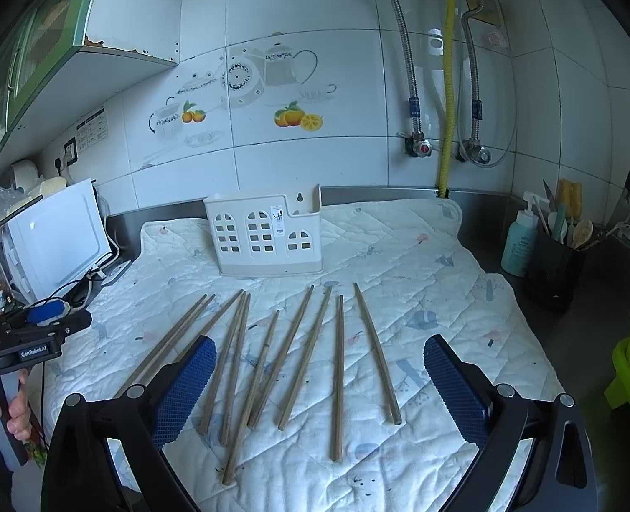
Query: Point to the teal bottle, then give the depth in centimeters.
Result: (519, 245), 36.8 cm
